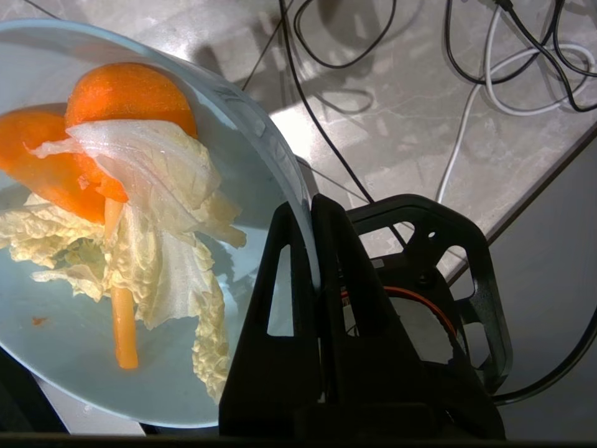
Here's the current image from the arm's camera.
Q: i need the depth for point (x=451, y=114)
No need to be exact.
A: 27 in
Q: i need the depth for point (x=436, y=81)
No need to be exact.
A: 26 in
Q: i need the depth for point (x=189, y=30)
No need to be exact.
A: 24 in
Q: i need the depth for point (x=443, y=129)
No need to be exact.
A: 28 in
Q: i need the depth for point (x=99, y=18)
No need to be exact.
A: 23 in
